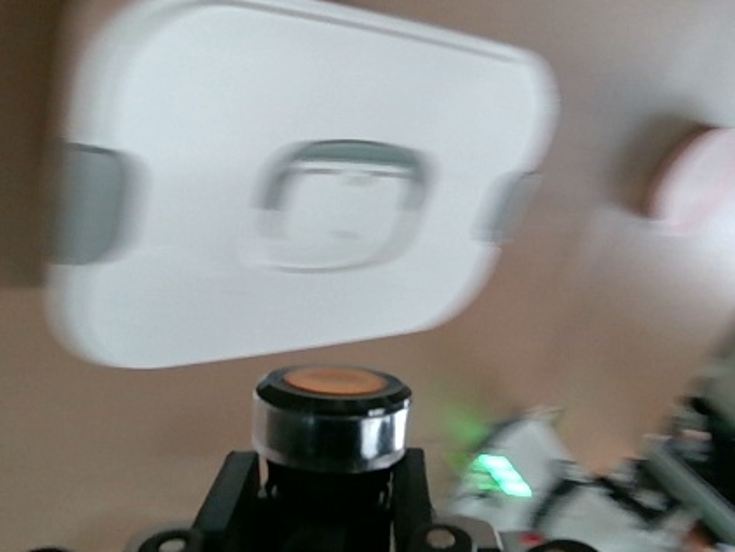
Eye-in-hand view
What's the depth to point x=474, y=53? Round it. 0.44 m
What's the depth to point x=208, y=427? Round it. 0.73 m
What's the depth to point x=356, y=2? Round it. 0.53 m
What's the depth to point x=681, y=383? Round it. 1.58 m
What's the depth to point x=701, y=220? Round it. 1.12 m
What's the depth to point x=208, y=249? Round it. 0.40 m
